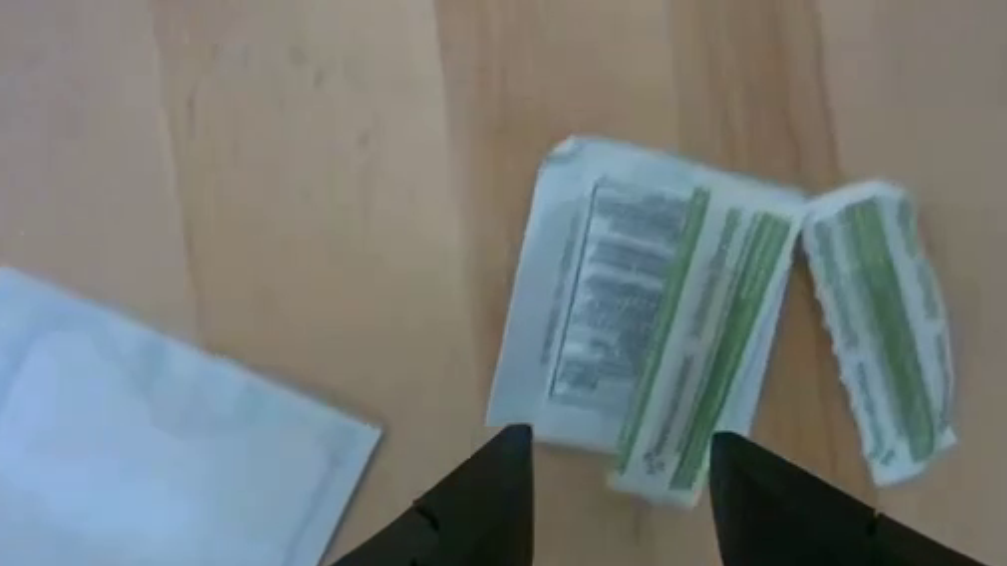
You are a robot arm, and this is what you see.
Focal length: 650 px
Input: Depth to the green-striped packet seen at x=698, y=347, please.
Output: It's about 12.4cm away.
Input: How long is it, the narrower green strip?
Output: Estimated 6.1cm.
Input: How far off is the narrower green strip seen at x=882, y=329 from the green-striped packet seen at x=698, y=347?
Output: About 3.9cm.
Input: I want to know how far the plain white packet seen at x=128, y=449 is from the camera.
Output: About 10.6cm.
